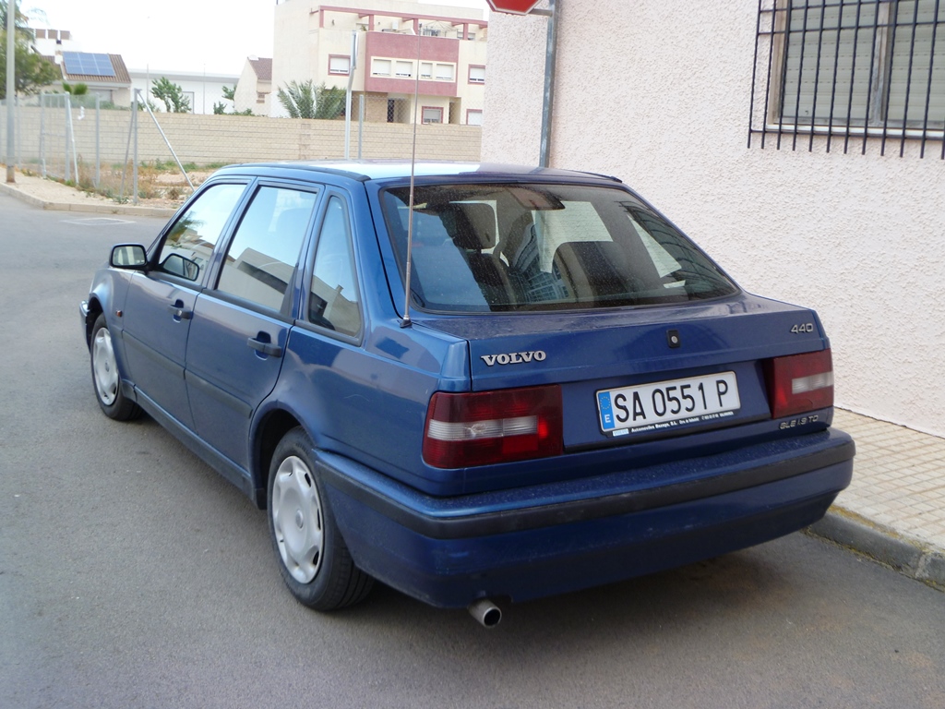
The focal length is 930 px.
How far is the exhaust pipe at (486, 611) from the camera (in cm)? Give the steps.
Edges: (474, 602), (497, 624)
True span ≈ 8.4 cm
Span in the image = √((497 - 474)² + (624 - 602)²) = 32 px
Depth = focal length × true span / span in the image = 930 × 8.4 / 32 = 244.1 cm
